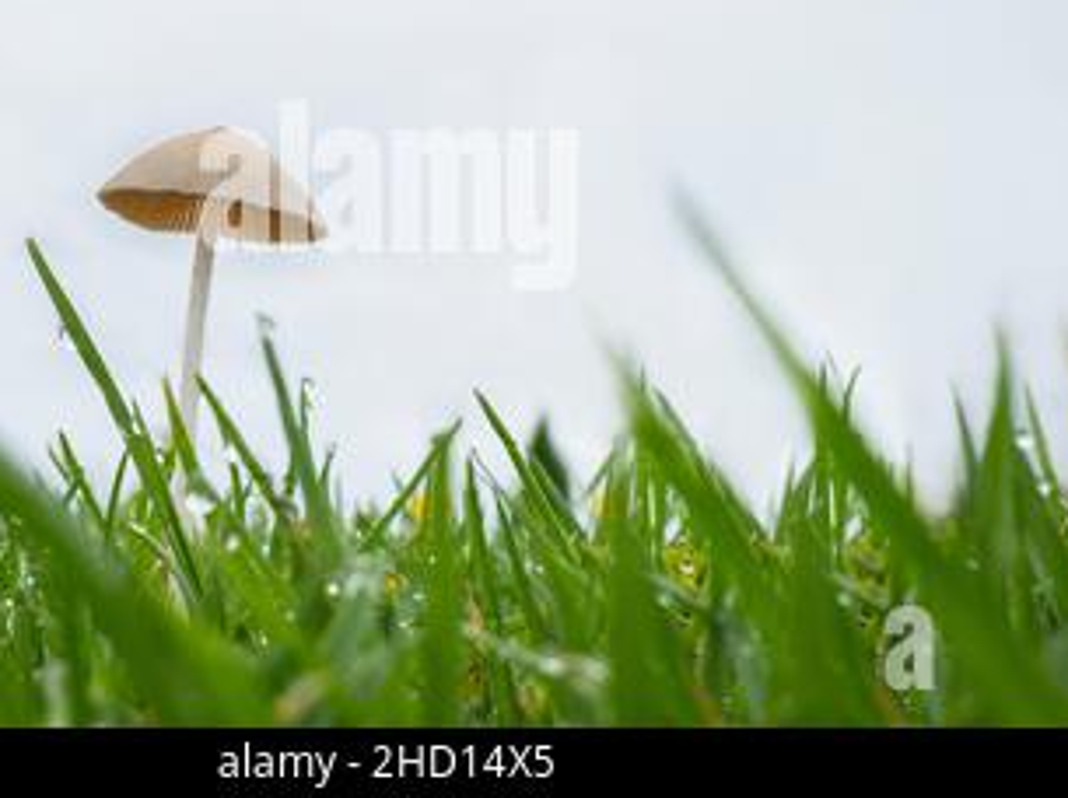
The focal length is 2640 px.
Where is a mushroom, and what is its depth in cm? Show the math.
Location: (211, 211)
Edge pixels: (190, 432), (218, 127)
Span in pixels = √((218 − 190)² + (432 − 127)²) = 306 px
Actual span ≈ 3.5 cm
Depth = focal length × actual span / span in pixels = 2640 × 3.5 / 306 = 30.2 cm
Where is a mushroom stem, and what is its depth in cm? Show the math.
Location: (194, 327)
Edge pixels: (187, 432), (204, 236)
Span in pixels = √((204 − 187)² + (432 − 236)²) = 197 px
Actual span ≈ 2.1 cm
Depth = focal length × actual span / span in pixels = 2640 × 2.1 / 197 = 28.1 cm
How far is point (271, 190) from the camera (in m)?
0.303
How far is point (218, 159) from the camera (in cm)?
29.9
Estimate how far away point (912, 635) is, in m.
0.214
